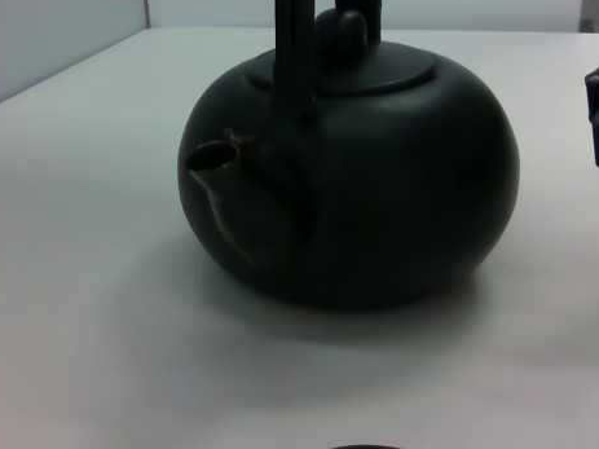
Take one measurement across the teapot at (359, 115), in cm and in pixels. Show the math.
Real size: about 11.3 cm
Opposite edges: (246, 62), (516, 190)
Apparent size = sqrt((516 - 246)^2 + (190 - 62)^2) = 299 px
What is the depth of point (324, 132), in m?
0.27
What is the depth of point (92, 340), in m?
0.30
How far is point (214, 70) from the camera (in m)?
0.65
